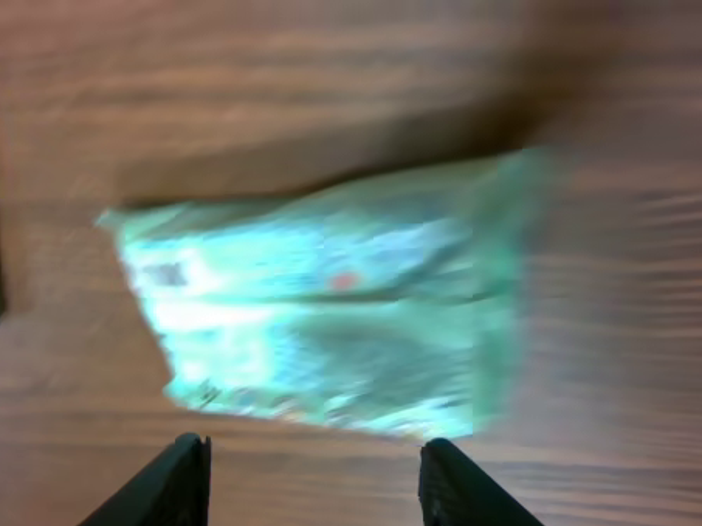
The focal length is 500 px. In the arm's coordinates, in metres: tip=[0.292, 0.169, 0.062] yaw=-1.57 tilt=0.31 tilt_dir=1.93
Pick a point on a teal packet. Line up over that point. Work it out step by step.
Teal packet: at (329, 300)
Where the gripper would land: (370, 324)
Error right in the picture ≈ -0.012 m
Error up in the picture ≈ 0.005 m
Picture right, in the arm's axes = (cos(yaw), sin(yaw)) = (cos(-1.57), sin(-1.57)) = (0.001, -1.000)
Picture up, in the arm's axes = (-sin(yaw), cos(yaw)) = (1.000, 0.001)
Move = error right · picture right + error up · picture up = -0.012 · (0.001, -1.000) + 0.005 · (1.000, 0.001) = (0.005, 0.012) m
New position = tip + move = (0.292, 0.169) + (0.005, 0.012) = (0.297, 0.181) m
Length of the move = √(0.005² + 0.012²) = 0.013 m
Lined up to begin with (within 0.02 m)? 0.013 < 0.02, so yes
